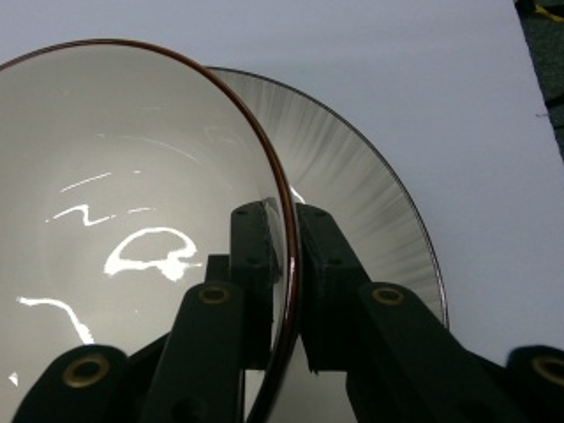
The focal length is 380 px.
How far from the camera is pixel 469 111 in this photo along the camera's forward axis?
0.542ft

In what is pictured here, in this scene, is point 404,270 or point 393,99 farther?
point 393,99

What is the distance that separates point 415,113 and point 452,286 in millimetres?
72

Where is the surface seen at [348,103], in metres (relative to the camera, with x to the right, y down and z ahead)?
(0.028, -0.047, 0.170)

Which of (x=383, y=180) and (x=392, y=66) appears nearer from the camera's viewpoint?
(x=383, y=180)

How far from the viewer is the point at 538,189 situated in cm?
15.3

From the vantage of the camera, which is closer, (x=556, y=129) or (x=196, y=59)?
(x=196, y=59)

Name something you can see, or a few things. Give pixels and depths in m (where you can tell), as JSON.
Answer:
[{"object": "thin brown-edged wall", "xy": [286, 265]}, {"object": "ribbed saucer", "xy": [365, 185], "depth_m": 0.132}, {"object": "bowl", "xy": [73, 230], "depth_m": 0.115}]

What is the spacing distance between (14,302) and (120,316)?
0.03 m

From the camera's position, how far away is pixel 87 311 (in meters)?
0.11

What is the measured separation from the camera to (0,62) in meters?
0.19

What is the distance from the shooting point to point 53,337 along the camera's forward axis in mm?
110

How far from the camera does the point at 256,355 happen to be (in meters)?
0.07

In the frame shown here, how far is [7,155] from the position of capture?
9.3 centimetres

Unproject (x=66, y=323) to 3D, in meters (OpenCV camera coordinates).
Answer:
(-0.067, 0.035, 0.112)

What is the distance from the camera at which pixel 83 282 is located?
115 millimetres

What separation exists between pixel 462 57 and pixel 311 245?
139 mm

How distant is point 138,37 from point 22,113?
0.12 metres
